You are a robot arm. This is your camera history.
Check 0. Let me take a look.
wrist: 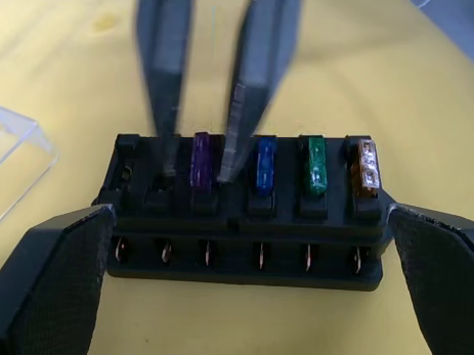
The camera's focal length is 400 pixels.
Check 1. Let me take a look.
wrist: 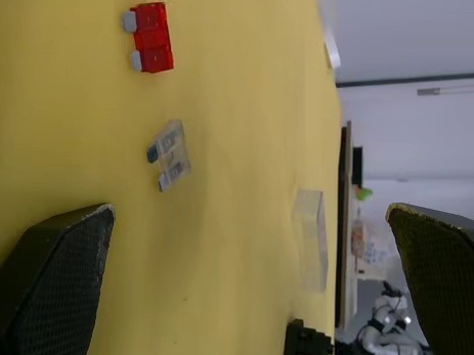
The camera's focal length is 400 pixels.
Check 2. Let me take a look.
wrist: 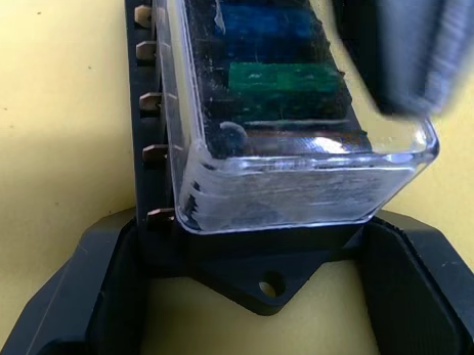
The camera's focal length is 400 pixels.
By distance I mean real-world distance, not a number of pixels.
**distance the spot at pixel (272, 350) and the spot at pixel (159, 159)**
Straight line: 4.9 centimeters.

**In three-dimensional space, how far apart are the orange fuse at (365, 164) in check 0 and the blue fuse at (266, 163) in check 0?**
Roughly 3.1 centimeters.

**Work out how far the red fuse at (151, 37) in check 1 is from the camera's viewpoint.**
Estimated at 11.1 centimeters.

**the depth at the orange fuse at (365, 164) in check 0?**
Maybe 12.9 centimeters.

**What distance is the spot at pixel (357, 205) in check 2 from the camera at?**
Its depth is about 8.3 centimeters.

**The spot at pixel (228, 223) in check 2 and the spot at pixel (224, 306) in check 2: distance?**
3.0 centimeters

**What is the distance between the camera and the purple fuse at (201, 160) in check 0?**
13.3 centimeters, roughly.

